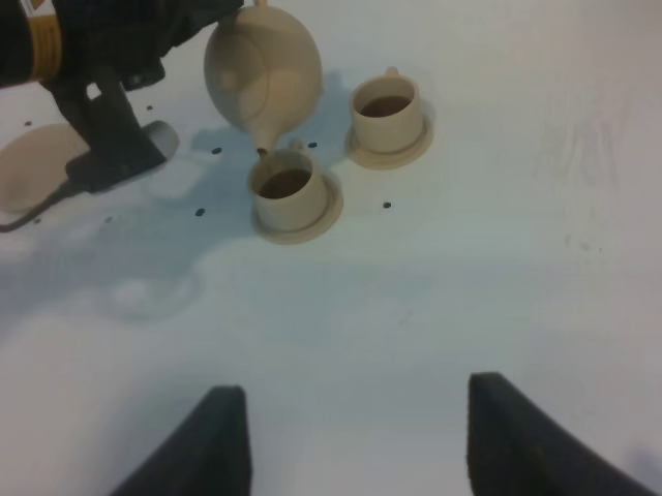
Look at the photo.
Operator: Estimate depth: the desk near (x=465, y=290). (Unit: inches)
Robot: 15.7 inches.
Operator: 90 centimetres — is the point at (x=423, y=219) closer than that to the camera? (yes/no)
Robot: Yes.
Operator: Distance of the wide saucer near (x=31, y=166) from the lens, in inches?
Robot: 22.2 inches.
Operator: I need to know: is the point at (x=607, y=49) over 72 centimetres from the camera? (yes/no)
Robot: No.
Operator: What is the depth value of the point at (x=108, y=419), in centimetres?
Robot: 40.3 centimetres.
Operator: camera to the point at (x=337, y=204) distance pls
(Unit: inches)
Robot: 18.6 inches.
